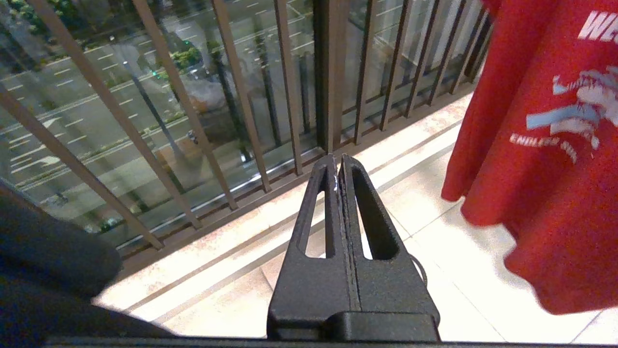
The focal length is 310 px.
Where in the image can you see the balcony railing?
[217,110]

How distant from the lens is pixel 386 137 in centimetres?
138.6
